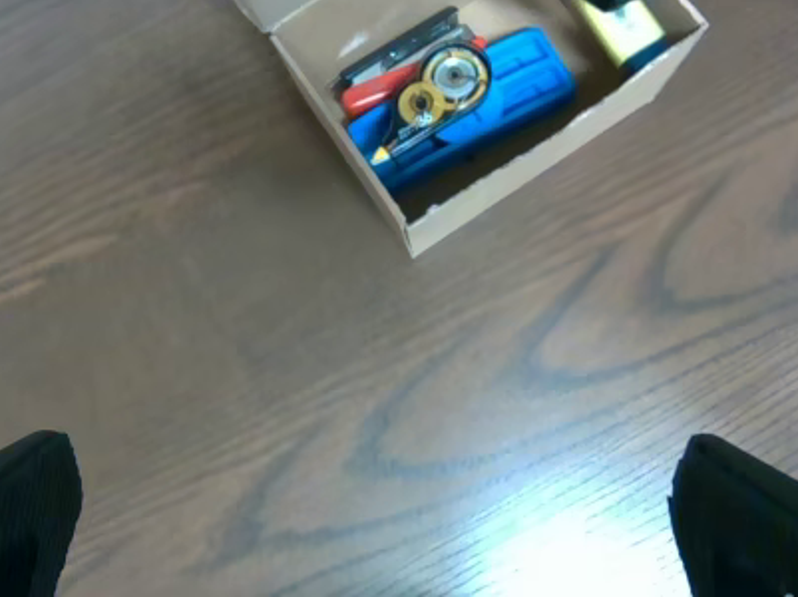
Operator: By how much, and which way, is the blue holder near [534, 82] off to the side of the gripper? Roughly is fine.
Robot: Right by 105mm
Operator: What's the distance from my viewpoint to the blue holder near [534, 82]? Roughly is fine.
Robot: Around 411mm
